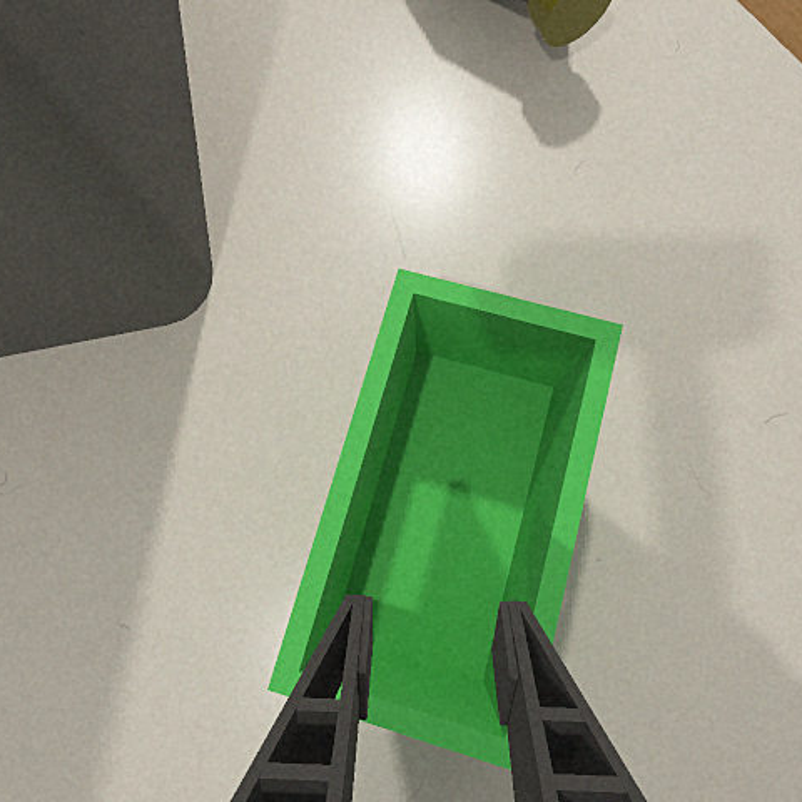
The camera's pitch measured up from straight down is 13 degrees.
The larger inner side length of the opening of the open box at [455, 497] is 10.5 cm.
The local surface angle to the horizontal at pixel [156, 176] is 90 degrees.
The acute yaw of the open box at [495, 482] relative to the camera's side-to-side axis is 74 degrees.
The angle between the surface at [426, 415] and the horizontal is 0 degrees.
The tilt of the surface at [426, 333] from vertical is 0 degrees.
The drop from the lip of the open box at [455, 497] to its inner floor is 5.6 cm.
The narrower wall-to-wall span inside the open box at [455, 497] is 5.3 cm.
